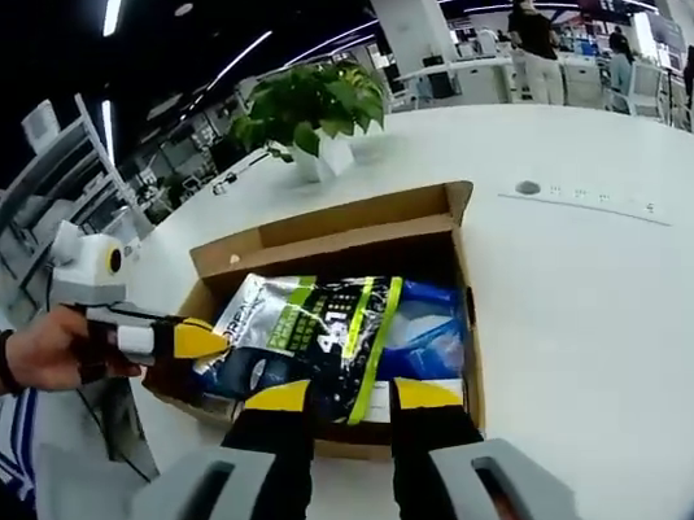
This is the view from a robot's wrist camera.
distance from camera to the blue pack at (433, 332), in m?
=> About 0.172 m
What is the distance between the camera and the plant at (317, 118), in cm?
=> About 50.3 cm
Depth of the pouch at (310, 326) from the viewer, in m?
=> About 0.196 m
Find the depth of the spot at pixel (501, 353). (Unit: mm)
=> About 192 mm
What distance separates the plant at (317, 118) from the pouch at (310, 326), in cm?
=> About 45.7 cm
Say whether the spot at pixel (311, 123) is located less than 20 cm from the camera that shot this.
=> No
